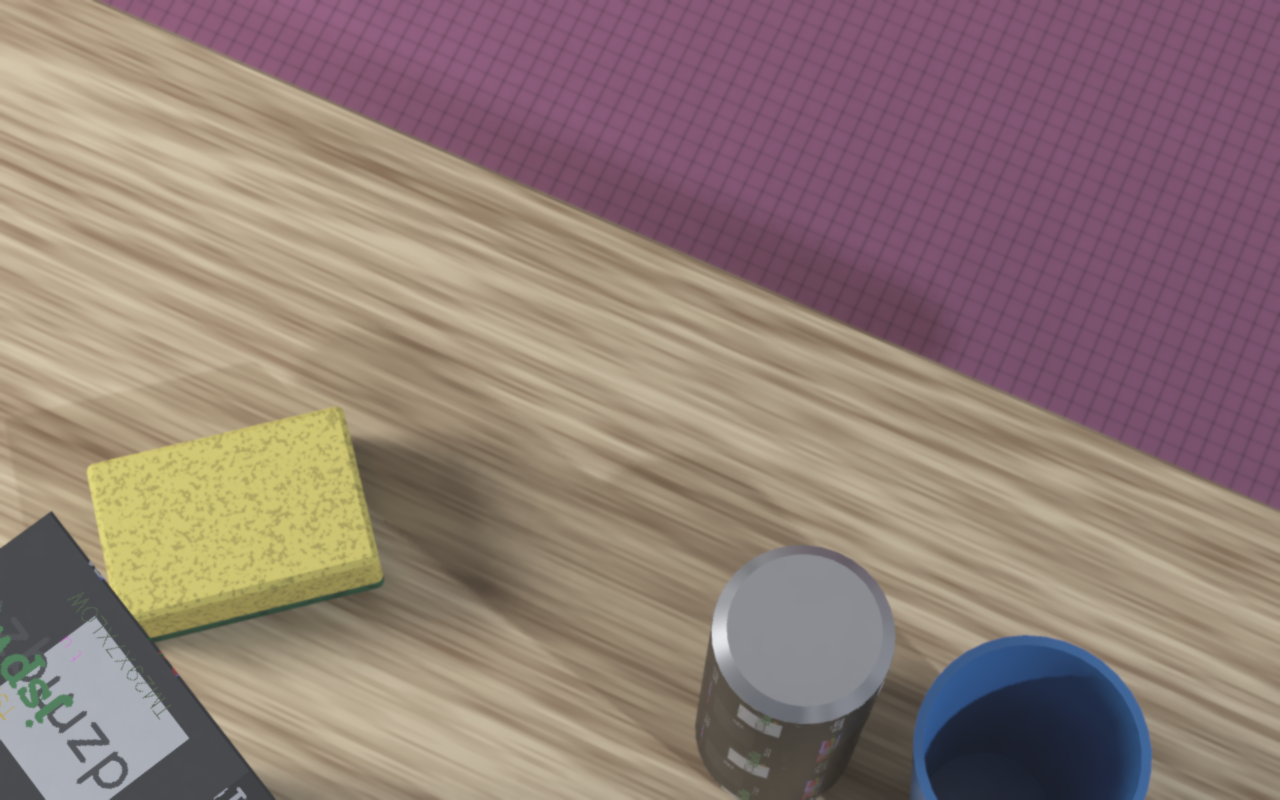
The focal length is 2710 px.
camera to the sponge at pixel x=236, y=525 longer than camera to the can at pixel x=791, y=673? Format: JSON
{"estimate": true}

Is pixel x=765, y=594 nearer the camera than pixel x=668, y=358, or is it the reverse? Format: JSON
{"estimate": "pixel x=765, y=594"}

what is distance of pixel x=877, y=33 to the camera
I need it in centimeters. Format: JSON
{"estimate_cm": 187.9}

